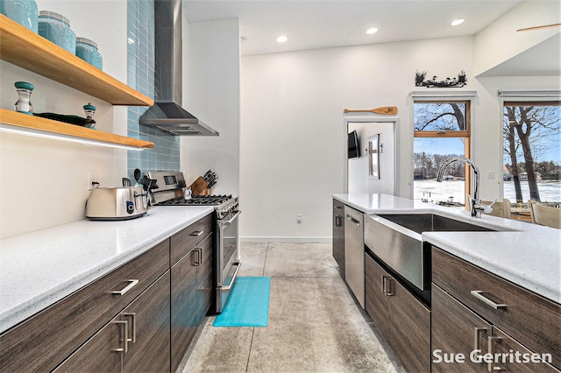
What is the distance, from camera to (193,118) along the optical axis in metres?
2.39

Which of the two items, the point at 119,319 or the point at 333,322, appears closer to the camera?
the point at 119,319

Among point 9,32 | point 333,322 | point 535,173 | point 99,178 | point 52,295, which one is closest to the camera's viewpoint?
point 52,295

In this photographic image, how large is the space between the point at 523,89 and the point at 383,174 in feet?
8.57

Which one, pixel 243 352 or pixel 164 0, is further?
pixel 164 0

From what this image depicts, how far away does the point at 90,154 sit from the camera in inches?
64.7

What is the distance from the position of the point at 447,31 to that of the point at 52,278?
5.65 m

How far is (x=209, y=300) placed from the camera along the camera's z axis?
2072mm

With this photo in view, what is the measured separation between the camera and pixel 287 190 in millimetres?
4629

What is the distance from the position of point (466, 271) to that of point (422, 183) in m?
4.22

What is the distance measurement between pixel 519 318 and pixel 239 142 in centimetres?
319

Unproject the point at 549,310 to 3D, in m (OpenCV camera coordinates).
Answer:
(0.67, 0.31, 0.66)

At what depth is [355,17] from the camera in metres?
3.66

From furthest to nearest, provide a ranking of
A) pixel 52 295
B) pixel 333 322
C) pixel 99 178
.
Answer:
pixel 333 322
pixel 99 178
pixel 52 295

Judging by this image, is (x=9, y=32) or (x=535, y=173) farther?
(x=535, y=173)

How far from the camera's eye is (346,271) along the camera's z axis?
2607 millimetres

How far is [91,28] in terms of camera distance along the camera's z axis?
5.57 ft

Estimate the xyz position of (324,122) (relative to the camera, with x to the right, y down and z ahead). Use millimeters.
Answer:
(774, -1126, 4594)

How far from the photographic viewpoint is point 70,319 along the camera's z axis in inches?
27.1

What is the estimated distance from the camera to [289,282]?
2881 millimetres

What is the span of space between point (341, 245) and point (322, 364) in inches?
52.8

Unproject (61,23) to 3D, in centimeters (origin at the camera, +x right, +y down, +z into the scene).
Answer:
(-100, -75, 121)

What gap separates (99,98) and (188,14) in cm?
233
